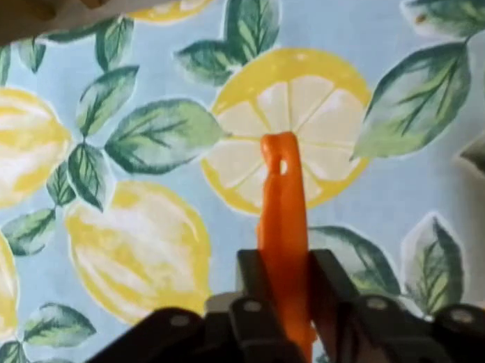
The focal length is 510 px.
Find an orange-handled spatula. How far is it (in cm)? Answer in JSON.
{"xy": [283, 231], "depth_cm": 16.0}
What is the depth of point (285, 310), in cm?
16.0
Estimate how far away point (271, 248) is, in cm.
16.1
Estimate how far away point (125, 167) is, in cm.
25.5
